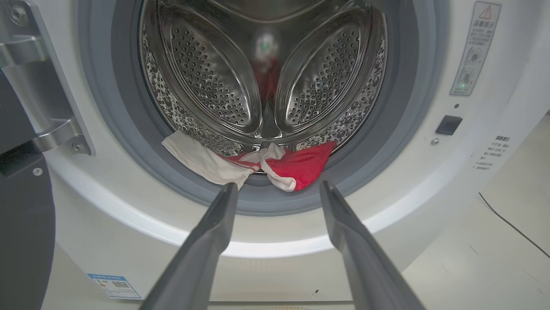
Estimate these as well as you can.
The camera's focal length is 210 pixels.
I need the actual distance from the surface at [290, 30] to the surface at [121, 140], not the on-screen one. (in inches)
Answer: Around 14.2 in.
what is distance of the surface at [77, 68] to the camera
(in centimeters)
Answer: It's 15.8 cm away.
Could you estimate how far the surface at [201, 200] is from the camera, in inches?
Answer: Around 10.1 in.
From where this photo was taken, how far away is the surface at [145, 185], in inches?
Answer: Maybe 9.2 in.
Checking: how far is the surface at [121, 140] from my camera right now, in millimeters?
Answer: I'd say 198 mm.
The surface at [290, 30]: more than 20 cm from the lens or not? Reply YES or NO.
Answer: YES.
